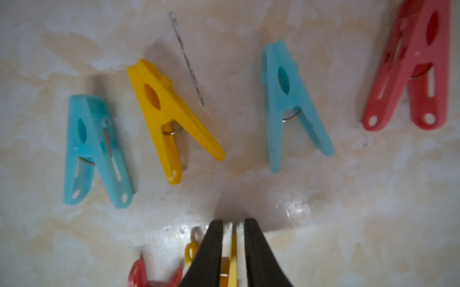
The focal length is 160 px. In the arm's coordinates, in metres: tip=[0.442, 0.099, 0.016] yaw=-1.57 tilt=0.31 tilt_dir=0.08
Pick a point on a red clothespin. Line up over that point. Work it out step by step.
Red clothespin: at (417, 46)
Spot straight below the gripper: (231, 230)
Offset right in the picture ≈ 0.076 m
Offset up in the picture ≈ 0.092 m
Picture right, in the arm's axes = (cos(yaw), sin(yaw)) = (cos(-1.57), sin(-1.57)) = (0.001, -1.000)
Picture up, in the arm's axes = (-sin(yaw), cos(yaw)) = (1.000, 0.001)
Move = offset right × picture right + offset up × picture up = 0.076 × (0.001, -1.000) + 0.092 × (1.000, 0.001) = (0.092, -0.076) m
Target = tip + move = (0.442, 0.099) + (0.092, -0.076) = (0.534, 0.023) m
Distance to move = √(0.092² + (-0.076)²) = 0.119 m
Lined up to begin with (within 0.02 m)? 0.119 ≥ 0.02, so no
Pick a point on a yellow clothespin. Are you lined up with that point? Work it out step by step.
Yellow clothespin: at (165, 109)
Spot straight below the gripper: (231, 230)
Offset right in the picture ≈ -0.031 m
Offset up in the picture ≈ 0.067 m
Picture right, in the arm's axes = (cos(yaw), sin(yaw)) = (cos(-1.57), sin(-1.57)) = (0.001, -1.000)
Picture up, in the arm's axes = (-sin(yaw), cos(yaw)) = (1.000, 0.001)
Move = offset right × picture right + offset up × picture up = -0.031 × (0.001, -1.000) + 0.067 × (1.000, 0.001) = (0.067, 0.031) m
Target = tip + move = (0.442, 0.099) + (0.067, 0.031) = (0.509, 0.130) m
Distance to move = √(0.067² + 0.031²) = 0.074 m
Lined up (within 0.02 m)? 0.074 ≥ 0.02, so no
